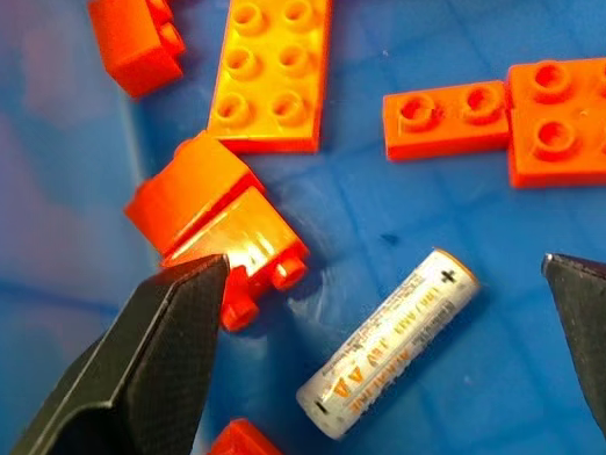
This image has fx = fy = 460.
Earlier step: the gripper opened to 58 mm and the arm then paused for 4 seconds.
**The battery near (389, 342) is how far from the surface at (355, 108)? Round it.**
7 centimeters

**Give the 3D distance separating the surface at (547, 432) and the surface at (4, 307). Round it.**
12 centimeters

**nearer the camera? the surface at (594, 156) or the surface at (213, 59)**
the surface at (594, 156)

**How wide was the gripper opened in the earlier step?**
58 mm

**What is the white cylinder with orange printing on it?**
An AAA battery

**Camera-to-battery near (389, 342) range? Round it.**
10 centimeters

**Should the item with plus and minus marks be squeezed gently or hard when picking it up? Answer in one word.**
Gently

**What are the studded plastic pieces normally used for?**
They are snapped together to build toy models and structures.

